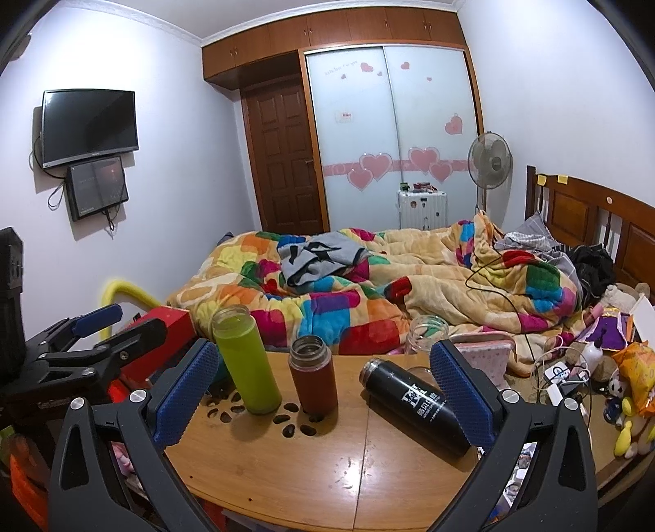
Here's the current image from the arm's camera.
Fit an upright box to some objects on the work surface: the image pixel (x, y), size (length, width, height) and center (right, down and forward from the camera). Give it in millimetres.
- brown bottle: [310, 362], [57, 45, 128], [-16, 169, 341] mm

